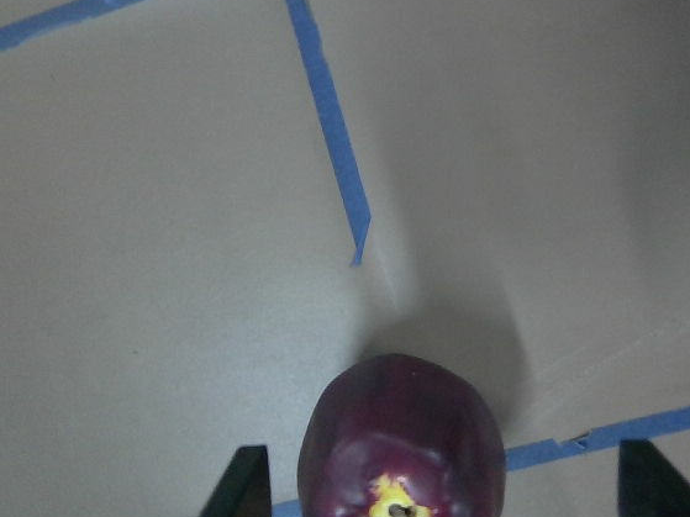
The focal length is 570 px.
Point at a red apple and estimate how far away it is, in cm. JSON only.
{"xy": [401, 457], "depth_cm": 18.5}
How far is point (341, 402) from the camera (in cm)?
20.6
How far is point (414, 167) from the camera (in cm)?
24.0
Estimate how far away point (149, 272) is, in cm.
25.4
